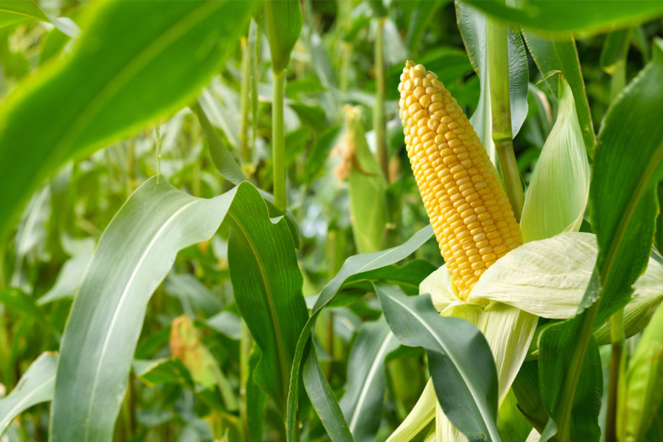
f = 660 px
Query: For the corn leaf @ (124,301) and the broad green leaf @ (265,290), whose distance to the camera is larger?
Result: the broad green leaf
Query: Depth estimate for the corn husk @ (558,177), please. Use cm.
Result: I'd say 52.7 centimeters.
